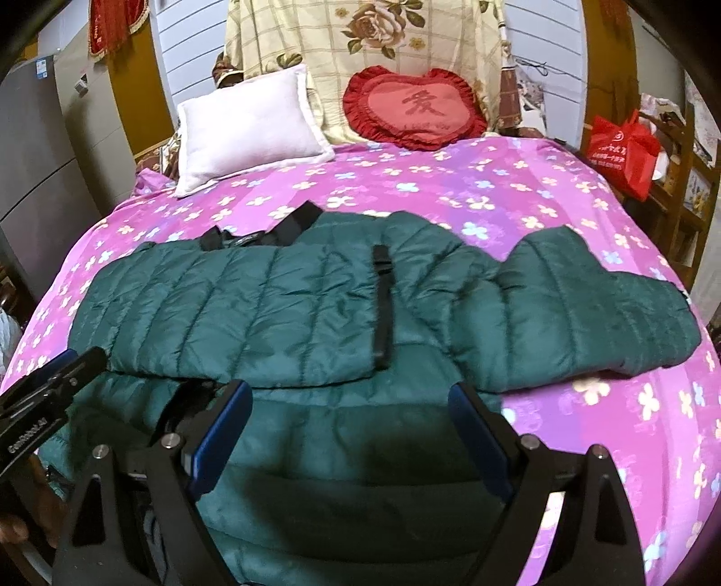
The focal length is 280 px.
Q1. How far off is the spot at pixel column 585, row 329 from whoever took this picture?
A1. 0.126 m

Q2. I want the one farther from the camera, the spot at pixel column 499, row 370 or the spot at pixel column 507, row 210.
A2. The spot at pixel column 507, row 210

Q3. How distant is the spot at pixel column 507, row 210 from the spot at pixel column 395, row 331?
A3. 0.310 m

